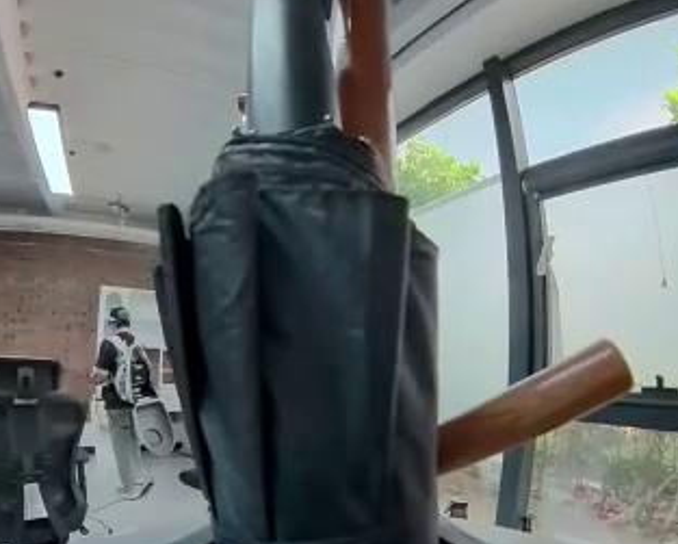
point (124, 267) camera range:
3455 mm
point (620, 458) depth (from camera):
730 mm
the umbrella at pixel (304, 460) camera distance:
50 mm
